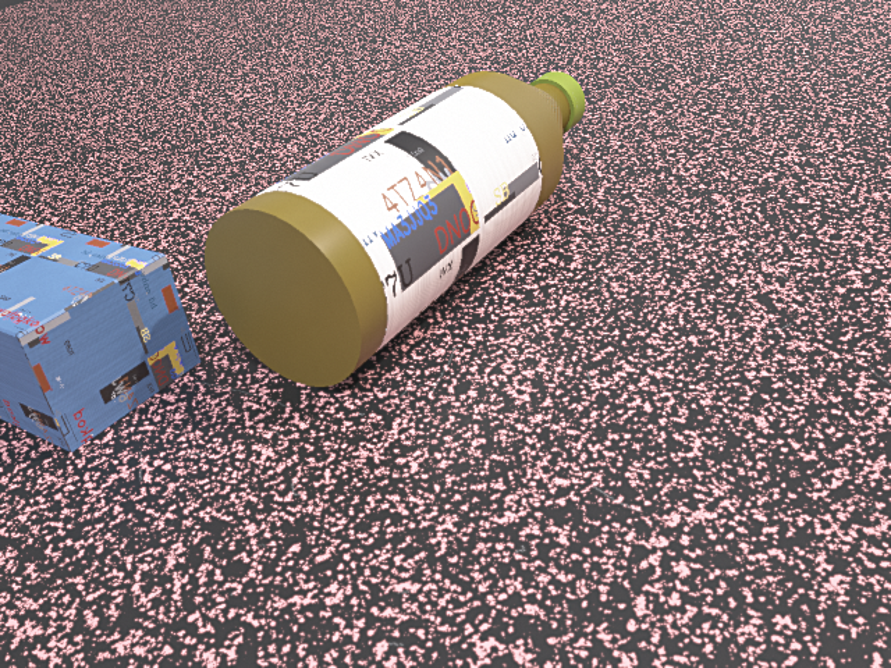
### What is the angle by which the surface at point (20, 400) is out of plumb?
Approximately 0 deg.

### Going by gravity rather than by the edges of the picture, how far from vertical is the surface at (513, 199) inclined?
Approximately 4 deg.

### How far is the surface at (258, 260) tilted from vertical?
Approximately 0 deg.

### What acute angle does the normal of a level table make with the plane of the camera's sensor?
Approximately 32 deg.

